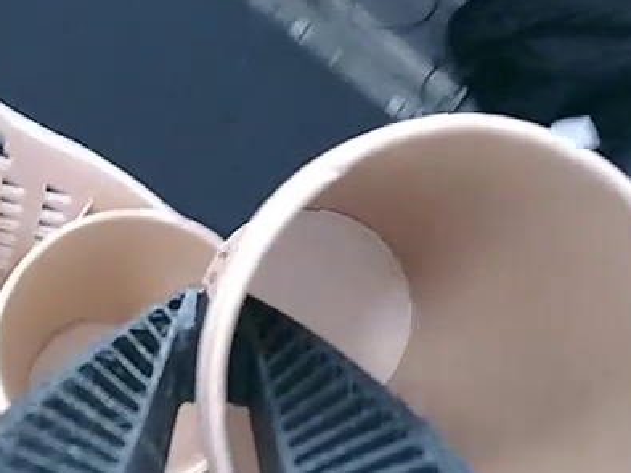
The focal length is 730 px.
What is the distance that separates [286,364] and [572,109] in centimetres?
78.8

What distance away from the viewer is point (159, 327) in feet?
0.379

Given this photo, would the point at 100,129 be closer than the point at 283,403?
No

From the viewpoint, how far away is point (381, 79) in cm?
87.9

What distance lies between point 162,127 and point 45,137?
6.66 inches

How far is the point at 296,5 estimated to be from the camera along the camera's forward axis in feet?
2.857

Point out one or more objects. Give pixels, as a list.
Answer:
- upright cup (84, 299)
- held cup (477, 299)

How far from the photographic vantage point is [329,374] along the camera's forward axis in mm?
106

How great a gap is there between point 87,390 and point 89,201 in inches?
5.03

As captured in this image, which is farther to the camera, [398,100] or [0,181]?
[398,100]

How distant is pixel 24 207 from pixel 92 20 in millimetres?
168

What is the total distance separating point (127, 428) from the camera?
0.312 feet

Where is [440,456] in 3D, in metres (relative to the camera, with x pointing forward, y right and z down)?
(0.093, 0.015, 0.027)

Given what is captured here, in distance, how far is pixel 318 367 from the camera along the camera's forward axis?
10.7cm

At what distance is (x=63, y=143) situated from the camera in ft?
0.653

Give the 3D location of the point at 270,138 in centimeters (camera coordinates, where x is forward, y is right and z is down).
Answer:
(38.5, -2.4, -5.2)

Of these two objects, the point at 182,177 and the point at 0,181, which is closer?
the point at 0,181

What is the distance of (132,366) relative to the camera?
0.105 metres
